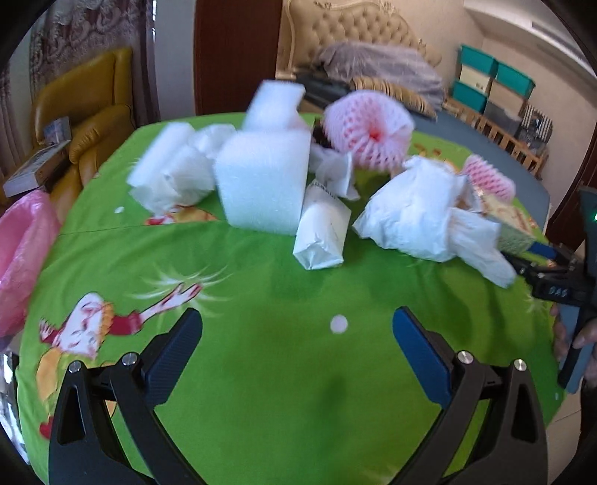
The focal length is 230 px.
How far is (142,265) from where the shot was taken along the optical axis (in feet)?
0.50

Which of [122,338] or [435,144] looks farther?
[435,144]

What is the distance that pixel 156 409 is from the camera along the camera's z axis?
0.09 meters

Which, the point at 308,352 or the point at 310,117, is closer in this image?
the point at 308,352

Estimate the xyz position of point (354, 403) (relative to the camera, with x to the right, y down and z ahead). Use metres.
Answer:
(0.033, 0.093, 0.109)

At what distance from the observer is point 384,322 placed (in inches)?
5.72

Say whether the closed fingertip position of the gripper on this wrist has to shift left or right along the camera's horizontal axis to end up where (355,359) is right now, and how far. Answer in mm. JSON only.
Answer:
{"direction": "right", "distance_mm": 35}

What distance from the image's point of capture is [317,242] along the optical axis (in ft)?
0.49

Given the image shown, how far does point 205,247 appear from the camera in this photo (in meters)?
0.17

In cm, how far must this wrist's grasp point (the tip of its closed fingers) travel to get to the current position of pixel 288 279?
3.4

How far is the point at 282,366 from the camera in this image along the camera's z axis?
12.2cm

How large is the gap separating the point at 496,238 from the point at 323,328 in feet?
0.48

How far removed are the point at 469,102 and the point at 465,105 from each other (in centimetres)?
8.6

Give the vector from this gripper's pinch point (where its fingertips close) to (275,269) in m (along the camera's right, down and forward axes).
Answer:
(-0.016, -0.018, 0.035)

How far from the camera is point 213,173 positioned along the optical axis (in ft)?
0.60

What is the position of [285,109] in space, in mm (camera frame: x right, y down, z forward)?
(-12, -127, 190)

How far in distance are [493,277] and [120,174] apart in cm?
42.8

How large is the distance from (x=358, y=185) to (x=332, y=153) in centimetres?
5.3

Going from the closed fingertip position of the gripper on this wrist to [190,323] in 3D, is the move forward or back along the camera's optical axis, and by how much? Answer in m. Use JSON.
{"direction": "back", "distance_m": 0.035}

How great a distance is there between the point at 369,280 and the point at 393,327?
58 millimetres

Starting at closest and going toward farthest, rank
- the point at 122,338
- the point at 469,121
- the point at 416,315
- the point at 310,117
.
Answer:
the point at 122,338
the point at 416,315
the point at 310,117
the point at 469,121

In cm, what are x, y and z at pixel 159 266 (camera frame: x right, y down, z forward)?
(-10.8, 1.7, 15.4)

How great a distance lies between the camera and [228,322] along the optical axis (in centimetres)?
13.6

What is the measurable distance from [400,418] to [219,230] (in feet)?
0.64

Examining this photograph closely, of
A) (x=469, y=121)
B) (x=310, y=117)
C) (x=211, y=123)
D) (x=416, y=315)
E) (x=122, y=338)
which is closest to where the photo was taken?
(x=122, y=338)

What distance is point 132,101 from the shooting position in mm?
1054

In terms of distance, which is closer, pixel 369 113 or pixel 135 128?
pixel 369 113
